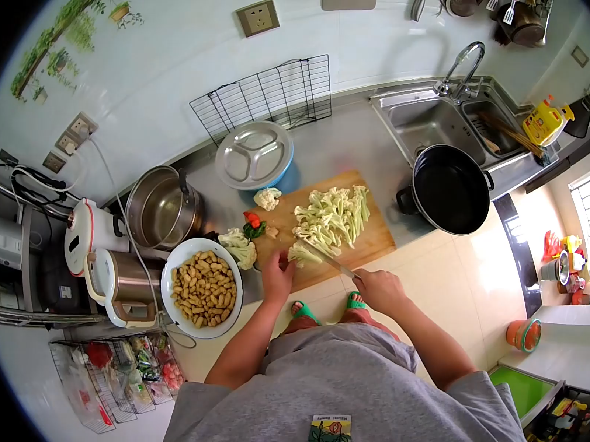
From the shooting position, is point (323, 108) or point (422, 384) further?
point (323, 108)

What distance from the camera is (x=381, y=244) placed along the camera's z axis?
0.567m

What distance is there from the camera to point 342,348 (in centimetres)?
30.9

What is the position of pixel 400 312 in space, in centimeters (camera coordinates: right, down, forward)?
(18.5, 16.5, 34.9)

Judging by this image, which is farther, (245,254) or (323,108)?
(323,108)

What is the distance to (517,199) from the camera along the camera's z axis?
4.078ft

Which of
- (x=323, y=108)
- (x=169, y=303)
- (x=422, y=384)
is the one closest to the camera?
(x=422, y=384)

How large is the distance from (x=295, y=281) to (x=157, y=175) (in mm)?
559

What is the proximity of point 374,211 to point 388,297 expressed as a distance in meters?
0.270

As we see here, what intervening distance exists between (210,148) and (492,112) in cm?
130.0

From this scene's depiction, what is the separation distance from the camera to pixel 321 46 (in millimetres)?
481

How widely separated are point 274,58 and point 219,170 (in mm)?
344

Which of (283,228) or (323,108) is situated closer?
(283,228)

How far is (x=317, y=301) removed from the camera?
1223 mm

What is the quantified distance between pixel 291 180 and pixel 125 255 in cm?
66.3

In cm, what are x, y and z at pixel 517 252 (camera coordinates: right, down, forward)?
(165.2, 23.6, 106.4)

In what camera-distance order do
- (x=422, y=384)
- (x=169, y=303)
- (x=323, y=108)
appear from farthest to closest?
(x=323, y=108)
(x=169, y=303)
(x=422, y=384)

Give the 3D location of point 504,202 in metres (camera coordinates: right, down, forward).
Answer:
(1.624, -0.155, 1.202)

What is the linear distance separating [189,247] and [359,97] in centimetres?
75.6

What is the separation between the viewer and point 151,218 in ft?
2.164

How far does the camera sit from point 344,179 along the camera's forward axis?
60.8 cm

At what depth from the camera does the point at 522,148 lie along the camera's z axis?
58.7 cm

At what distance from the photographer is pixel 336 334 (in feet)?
1.310
